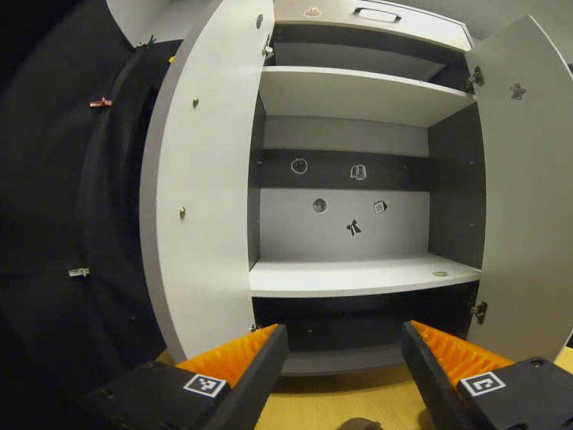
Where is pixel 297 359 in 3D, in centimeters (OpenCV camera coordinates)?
(0.4, 32.9, 42.2)

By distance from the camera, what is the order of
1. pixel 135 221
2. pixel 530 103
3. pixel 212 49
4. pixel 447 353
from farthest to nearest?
pixel 135 221 > pixel 530 103 > pixel 212 49 > pixel 447 353

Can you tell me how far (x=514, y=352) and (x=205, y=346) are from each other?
50.4cm

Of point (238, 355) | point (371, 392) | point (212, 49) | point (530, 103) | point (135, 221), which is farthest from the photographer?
point (135, 221)

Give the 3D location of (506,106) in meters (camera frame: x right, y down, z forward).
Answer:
(0.406, -0.246, 0.291)

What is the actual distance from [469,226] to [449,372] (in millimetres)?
527

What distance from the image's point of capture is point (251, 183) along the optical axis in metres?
0.55

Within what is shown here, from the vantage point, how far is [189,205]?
19.5cm

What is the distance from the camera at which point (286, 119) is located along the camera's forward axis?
0.67 meters

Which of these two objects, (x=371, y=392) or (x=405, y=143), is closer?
(x=371, y=392)

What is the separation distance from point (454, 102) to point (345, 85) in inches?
10.96

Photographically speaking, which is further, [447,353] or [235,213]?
[235,213]

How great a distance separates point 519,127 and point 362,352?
1.968 ft

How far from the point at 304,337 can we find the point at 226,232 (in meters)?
0.39

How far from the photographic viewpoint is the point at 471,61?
36.5 centimetres

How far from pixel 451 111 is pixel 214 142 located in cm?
60.8

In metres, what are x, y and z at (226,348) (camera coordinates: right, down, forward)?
(-0.038, 0.082, 0.116)

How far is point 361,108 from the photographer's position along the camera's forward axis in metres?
0.58

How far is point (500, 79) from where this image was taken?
28.4 centimetres

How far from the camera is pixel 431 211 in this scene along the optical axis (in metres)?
0.64

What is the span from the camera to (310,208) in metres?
0.68

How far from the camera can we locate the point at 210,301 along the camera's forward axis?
22.6 centimetres

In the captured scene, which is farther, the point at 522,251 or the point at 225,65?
the point at 522,251
